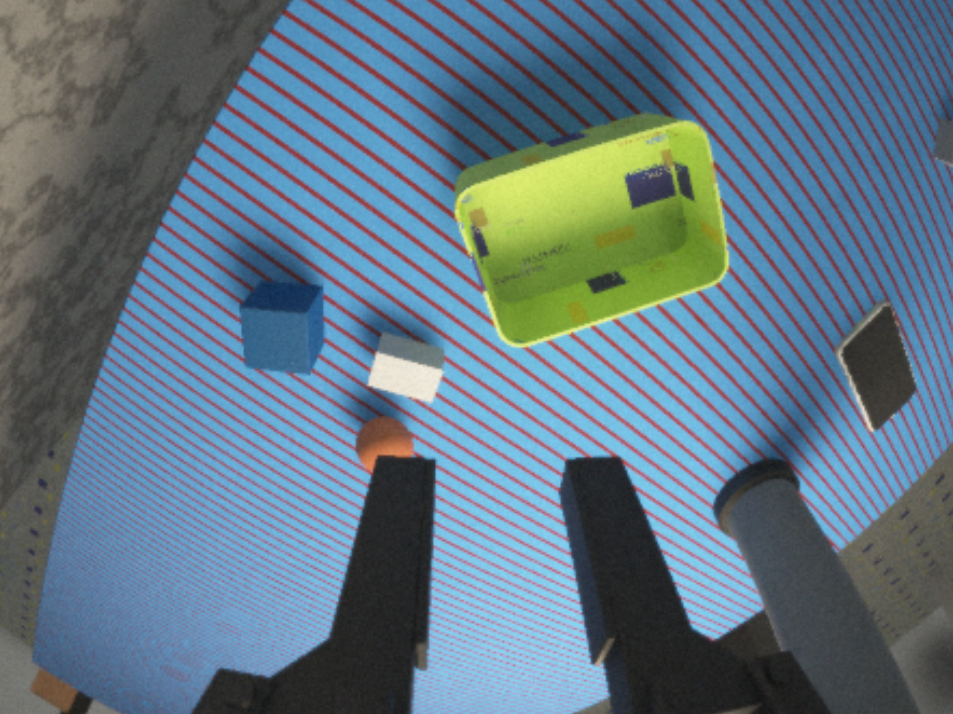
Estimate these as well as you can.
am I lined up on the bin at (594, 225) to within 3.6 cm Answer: no
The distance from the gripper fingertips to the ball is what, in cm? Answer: 27.0
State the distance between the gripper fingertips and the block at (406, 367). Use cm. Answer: 24.3
